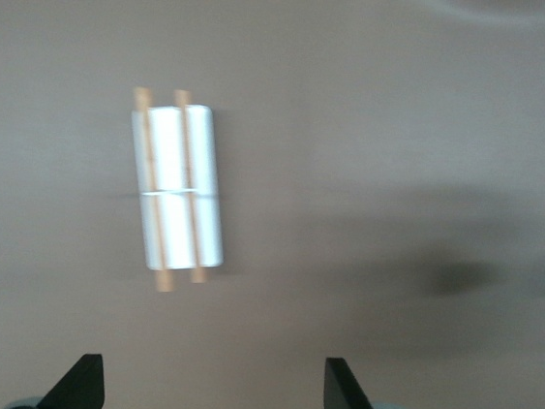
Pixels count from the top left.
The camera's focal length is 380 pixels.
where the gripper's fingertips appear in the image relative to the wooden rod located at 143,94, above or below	below
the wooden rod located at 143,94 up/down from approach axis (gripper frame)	200mm up
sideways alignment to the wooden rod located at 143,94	98mm to the left
